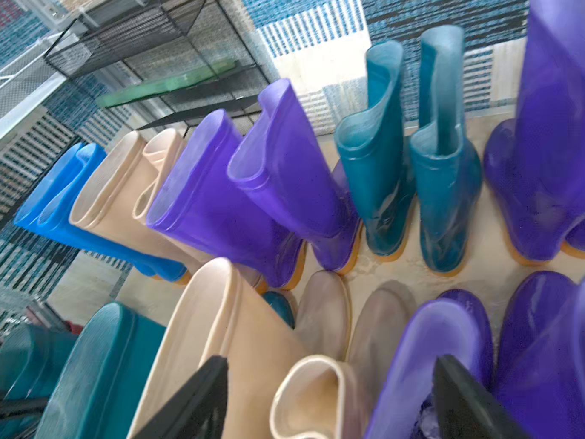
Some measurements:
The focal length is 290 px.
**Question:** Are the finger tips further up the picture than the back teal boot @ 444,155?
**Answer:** nope

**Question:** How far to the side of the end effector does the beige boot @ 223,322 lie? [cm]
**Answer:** 7.8 centimeters to the left

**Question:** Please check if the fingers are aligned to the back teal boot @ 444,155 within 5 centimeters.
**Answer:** nope

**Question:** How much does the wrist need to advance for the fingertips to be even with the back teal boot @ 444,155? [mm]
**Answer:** 159 millimeters

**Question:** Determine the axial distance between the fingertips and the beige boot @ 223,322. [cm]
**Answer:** 8.8 centimeters

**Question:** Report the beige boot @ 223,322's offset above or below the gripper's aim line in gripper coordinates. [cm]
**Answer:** 7.0 centimeters down

